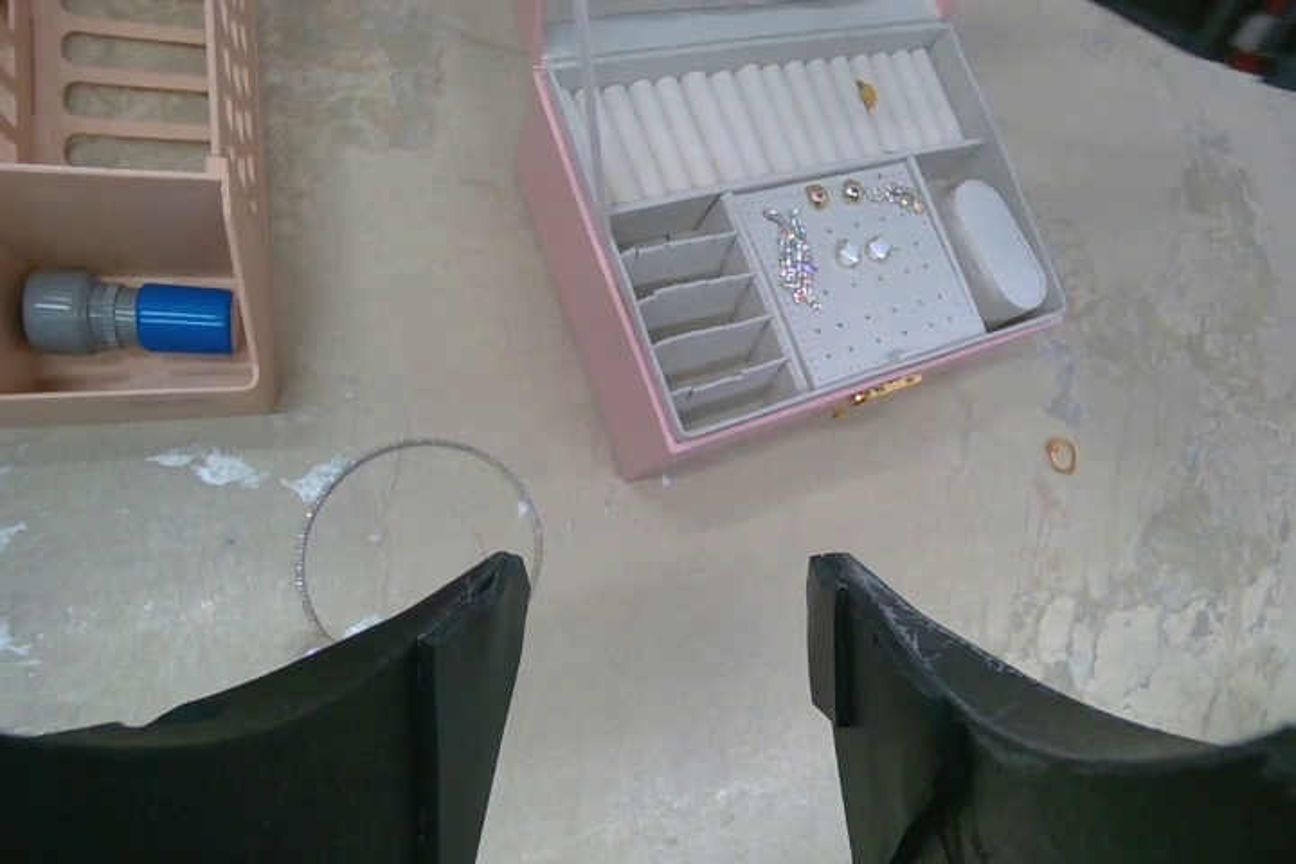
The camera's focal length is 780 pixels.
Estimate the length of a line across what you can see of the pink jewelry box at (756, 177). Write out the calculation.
True span ≈ 24.0 cm
Endpoints: (544, 253), (979, 98)
Span in pixels = sqrt((979 - 544)^2 + (253 - 98)^2) = 462 px
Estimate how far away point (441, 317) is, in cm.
36.3
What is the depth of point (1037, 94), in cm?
54.0
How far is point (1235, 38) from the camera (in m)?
0.224
